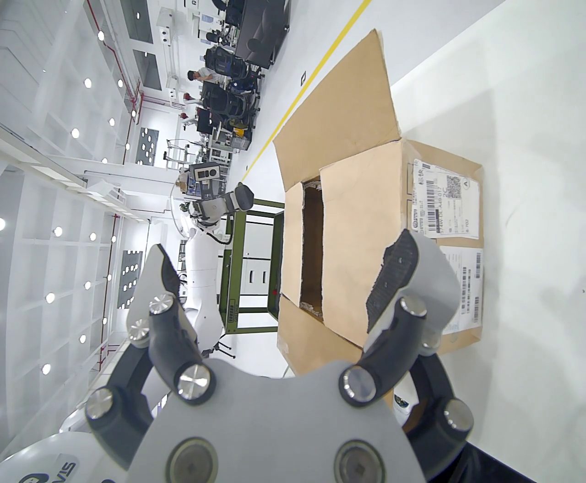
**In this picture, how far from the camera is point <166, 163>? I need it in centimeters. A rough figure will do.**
595 centimeters.

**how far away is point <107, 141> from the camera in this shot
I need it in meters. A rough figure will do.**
5.41 meters.

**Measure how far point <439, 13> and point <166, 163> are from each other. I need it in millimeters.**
6488 millimeters.

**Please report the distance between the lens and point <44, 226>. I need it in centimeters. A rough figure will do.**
406 centimeters.

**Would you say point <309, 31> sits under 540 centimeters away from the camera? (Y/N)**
Y.

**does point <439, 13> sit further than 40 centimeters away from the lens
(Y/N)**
Y.

